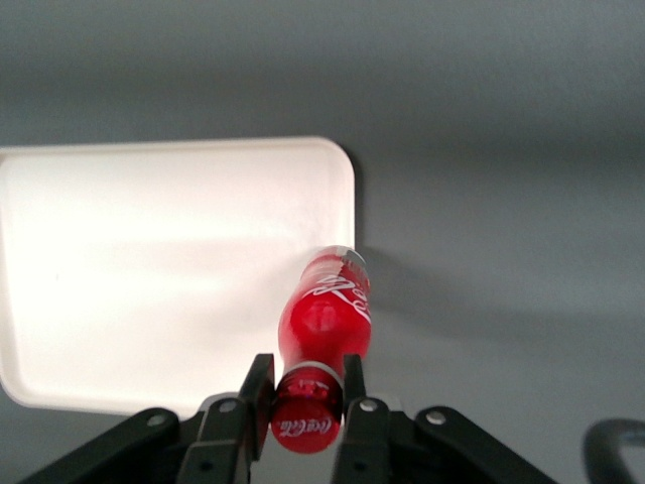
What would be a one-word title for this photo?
Grasping
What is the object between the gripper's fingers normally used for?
Holding a soft drink
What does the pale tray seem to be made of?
It seems to be made of smooth plastic.
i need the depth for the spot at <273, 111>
13.5in
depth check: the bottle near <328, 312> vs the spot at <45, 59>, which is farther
the spot at <45, 59>
